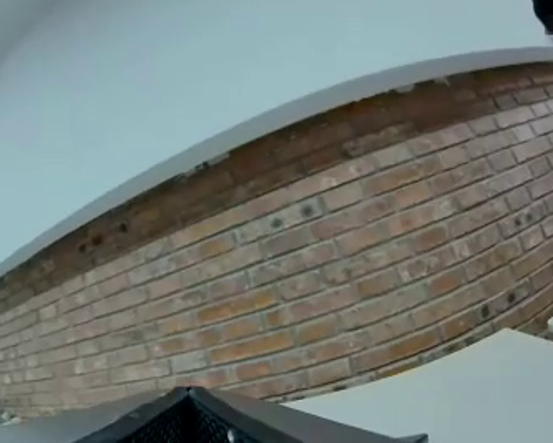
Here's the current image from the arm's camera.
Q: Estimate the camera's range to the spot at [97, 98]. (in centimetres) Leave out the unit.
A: 65.7
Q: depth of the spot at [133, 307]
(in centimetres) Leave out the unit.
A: 64.4
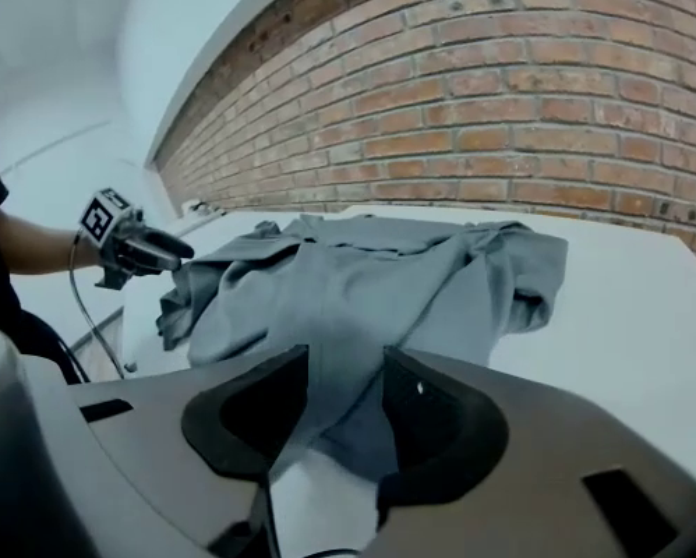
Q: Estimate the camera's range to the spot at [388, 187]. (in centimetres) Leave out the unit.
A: 53.9
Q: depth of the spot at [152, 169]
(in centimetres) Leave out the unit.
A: 170.6
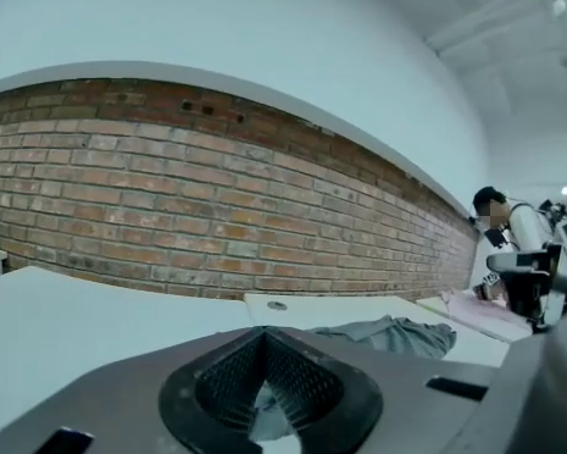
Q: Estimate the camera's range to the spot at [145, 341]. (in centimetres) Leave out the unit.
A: 25.5
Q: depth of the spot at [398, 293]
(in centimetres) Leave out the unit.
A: 103.6
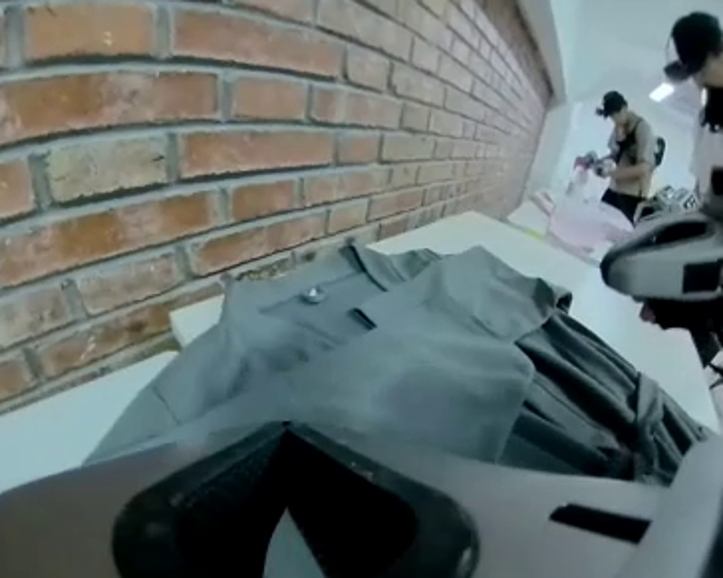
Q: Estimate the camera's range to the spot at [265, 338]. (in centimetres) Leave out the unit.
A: 26.1
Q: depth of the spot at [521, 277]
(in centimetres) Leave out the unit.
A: 47.2
